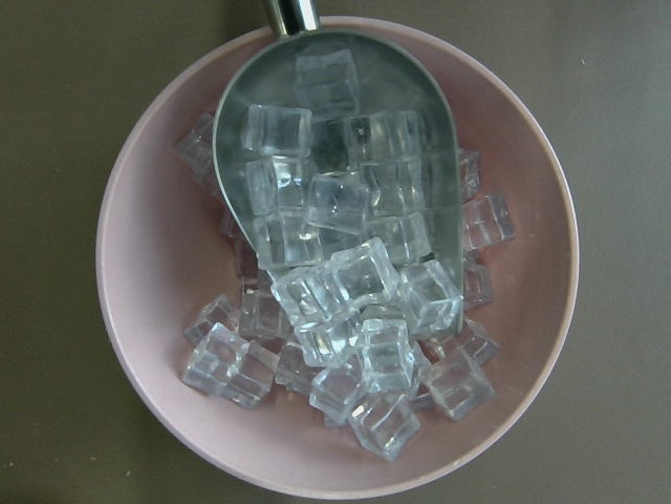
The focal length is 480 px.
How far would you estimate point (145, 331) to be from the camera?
22.1 cm

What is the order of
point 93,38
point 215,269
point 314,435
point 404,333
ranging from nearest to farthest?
1. point 404,333
2. point 314,435
3. point 215,269
4. point 93,38

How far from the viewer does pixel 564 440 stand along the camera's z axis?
303mm

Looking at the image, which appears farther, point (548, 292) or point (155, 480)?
point (155, 480)

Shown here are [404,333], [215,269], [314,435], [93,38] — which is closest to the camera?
[404,333]

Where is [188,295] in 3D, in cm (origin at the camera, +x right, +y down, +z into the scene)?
(-7.8, 2.4, 25.6)

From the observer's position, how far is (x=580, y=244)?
0.300 meters

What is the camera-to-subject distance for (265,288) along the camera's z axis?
9.65 inches

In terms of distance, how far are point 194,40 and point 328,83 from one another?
0.138 meters

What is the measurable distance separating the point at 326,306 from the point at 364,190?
0.052 meters

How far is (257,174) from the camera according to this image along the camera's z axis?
0.211m

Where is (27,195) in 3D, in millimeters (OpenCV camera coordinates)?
(-190, -34, 297)

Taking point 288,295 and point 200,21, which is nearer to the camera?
point 288,295

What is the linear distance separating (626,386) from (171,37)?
0.355 metres

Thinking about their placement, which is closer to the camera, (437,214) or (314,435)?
(437,214)

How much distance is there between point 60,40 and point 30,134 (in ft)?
0.198

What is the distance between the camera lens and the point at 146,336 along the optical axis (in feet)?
0.721

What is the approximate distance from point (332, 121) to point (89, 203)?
175 mm

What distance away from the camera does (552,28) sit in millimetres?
296

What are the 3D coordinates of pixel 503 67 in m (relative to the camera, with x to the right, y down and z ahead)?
(0.102, -0.112, 0.297)

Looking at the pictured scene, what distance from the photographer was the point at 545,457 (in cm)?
30.4

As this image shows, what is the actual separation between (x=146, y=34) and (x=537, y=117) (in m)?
0.244

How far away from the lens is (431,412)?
232mm
